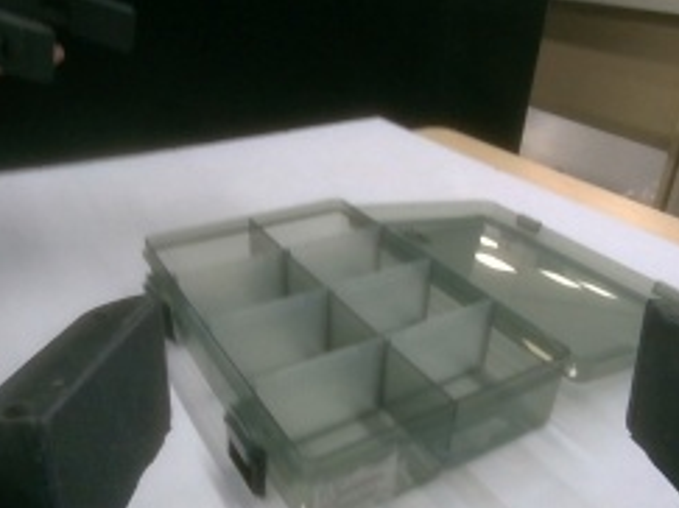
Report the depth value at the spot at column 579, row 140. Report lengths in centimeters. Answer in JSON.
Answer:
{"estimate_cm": 239.0}
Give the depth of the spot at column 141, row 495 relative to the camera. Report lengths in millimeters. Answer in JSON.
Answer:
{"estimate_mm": 227}
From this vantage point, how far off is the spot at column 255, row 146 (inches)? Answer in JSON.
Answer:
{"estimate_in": 24.0}
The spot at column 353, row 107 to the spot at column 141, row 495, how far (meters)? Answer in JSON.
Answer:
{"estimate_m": 0.873}
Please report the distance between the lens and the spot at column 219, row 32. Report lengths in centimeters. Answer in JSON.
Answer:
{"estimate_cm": 81.0}
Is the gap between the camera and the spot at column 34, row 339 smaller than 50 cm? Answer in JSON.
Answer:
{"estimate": true}
